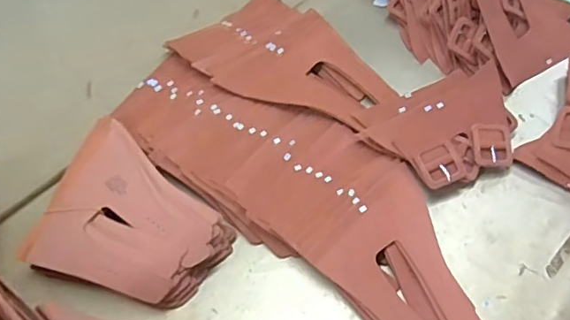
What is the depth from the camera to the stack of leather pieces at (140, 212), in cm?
56.2
